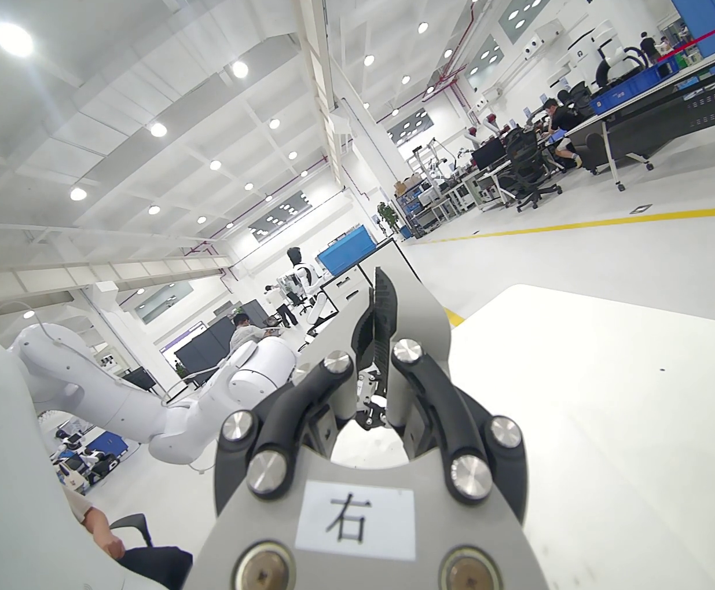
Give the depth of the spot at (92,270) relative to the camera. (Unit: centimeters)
431.7 centimeters
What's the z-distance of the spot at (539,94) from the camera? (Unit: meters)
4.683 meters
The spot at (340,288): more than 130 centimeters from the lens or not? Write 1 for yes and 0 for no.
1
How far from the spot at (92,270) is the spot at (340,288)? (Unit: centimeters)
480.7 centimeters
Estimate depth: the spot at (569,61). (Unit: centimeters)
285.3 centimeters
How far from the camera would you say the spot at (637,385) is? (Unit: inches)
11.7 inches
